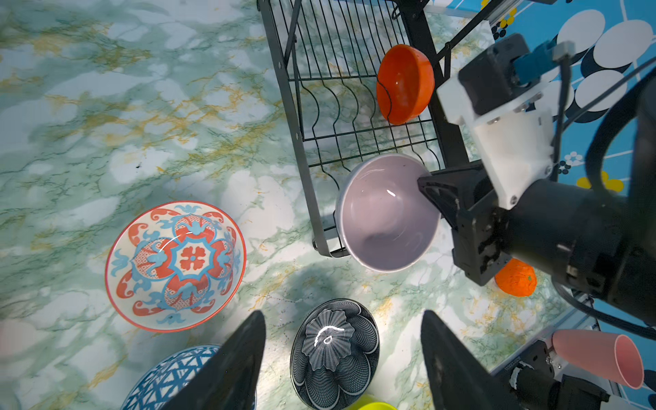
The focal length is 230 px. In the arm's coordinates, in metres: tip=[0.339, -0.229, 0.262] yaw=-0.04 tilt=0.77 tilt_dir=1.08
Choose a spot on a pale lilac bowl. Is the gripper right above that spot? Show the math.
Pale lilac bowl: pixel (386, 217)
Where the gripper would land: (269, 269)
Error right in the image ≈ 0.119 m
Error up in the image ≈ 0.061 m
Image right, in the arm's axes = (cos(yaw), sin(yaw)) = (cos(-0.04), sin(-0.04)) = (0.999, -0.040)
Image up, in the arm's axes = (-sin(yaw), cos(yaw)) = (0.040, 0.999)
Move = error right · image right + error up · image up = 0.119 · (0.999, -0.040) + 0.061 · (0.040, 0.999) = (0.121, 0.056) m
Goal = tip + move = (0.339, -0.229) + (0.121, 0.056) = (0.460, -0.173) m
Length of the move = √(0.121² + 0.056²) = 0.133 m
Lined up (within 0.02 m)? 0.133 ≥ 0.02, so no
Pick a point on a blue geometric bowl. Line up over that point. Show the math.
Blue geometric bowl: pixel (174, 372)
Where the gripper would land: (269, 269)
Error right in the image ≈ -0.089 m
Error up in the image ≈ -0.081 m
Image right, in the arm's axes = (cos(yaw), sin(yaw)) = (cos(-0.04), sin(-0.04)) = (0.999, -0.040)
Image up, in the arm's axes = (-sin(yaw), cos(yaw)) = (0.040, 0.999)
Move = error right · image right + error up · image up = -0.089 · (0.999, -0.040) + (-0.081) · (0.040, 0.999) = (-0.092, -0.077) m
Goal = tip + move = (0.339, -0.229) + (-0.092, -0.077) = (0.247, -0.306) m
Length of the move = √((-0.092)² + (-0.077)²) = 0.120 m
Already lined up (within 0.02 m)? 0.120 ≥ 0.02, so no
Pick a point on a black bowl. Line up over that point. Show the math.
Black bowl: pixel (336, 349)
Where the gripper would land: (269, 269)
Error right in the image ≈ 0.094 m
Error up in the image ≈ -0.102 m
Image right, in the arm's axes = (cos(yaw), sin(yaw)) = (cos(-0.04), sin(-0.04)) = (0.999, -0.040)
Image up, in the arm's axes = (-sin(yaw), cos(yaw)) = (0.040, 0.999)
Move = error right · image right + error up · image up = 0.094 · (0.999, -0.040) + (-0.102) · (0.040, 0.999) = (0.090, -0.106) m
Goal = tip + move = (0.339, -0.229) + (0.090, -0.106) = (0.429, -0.335) m
Length of the move = √(0.090² + (-0.106)²) = 0.139 m
Already lined up (within 0.02 m)? 0.139 ≥ 0.02, so no
